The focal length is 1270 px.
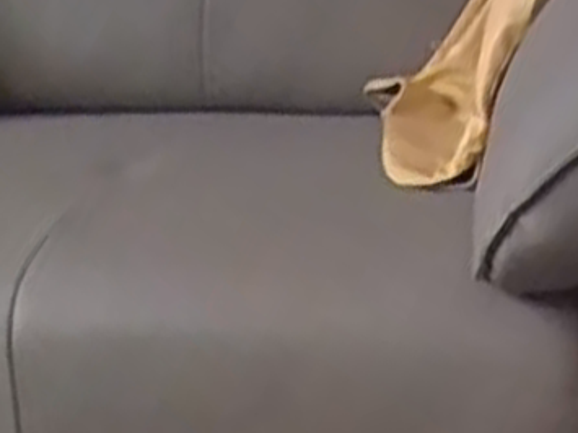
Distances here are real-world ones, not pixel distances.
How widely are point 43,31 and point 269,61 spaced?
263 mm

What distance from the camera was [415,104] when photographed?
49.96 inches

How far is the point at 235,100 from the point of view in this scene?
140.5cm

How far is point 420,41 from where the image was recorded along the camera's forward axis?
4.228 ft

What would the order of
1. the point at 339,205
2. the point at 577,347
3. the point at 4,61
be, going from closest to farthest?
1. the point at 577,347
2. the point at 339,205
3. the point at 4,61

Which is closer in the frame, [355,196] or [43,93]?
[355,196]

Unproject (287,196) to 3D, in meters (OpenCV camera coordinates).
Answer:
(-0.002, -0.020, 1.251)

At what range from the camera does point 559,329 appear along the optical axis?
0.851 m

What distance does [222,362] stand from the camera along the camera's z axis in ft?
2.938

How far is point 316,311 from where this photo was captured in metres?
1.216

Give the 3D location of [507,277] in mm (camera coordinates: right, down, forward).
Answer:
(139, 39, 839)

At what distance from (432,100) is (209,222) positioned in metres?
0.253

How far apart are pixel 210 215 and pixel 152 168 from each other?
7.5 centimetres

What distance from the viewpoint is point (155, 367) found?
0.882 metres

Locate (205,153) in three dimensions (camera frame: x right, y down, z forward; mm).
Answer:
(-82, -62, 1255)

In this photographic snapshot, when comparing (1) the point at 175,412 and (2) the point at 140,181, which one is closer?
(1) the point at 175,412

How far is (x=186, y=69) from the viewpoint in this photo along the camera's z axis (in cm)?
139.5

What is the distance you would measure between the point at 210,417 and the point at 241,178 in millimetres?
400

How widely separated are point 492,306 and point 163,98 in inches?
25.53

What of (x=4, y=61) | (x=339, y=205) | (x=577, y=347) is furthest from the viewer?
(x=4, y=61)

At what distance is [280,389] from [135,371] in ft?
0.342

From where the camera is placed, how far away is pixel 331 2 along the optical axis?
1287 millimetres

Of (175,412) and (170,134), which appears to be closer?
(175,412)
